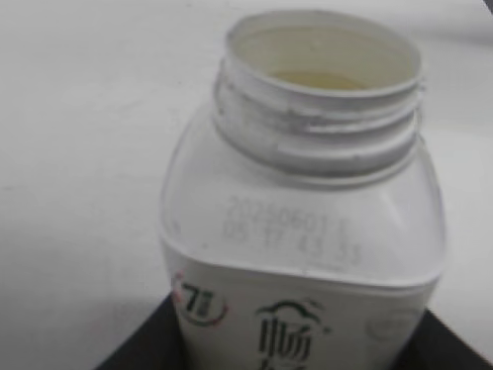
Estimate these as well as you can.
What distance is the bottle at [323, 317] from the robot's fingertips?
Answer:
4.0 cm from the fingertips.
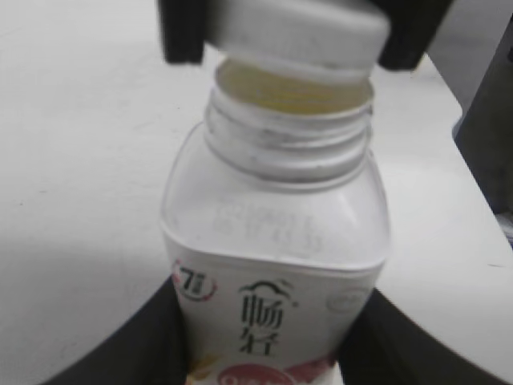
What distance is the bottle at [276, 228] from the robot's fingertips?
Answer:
4.8 cm from the fingertips.
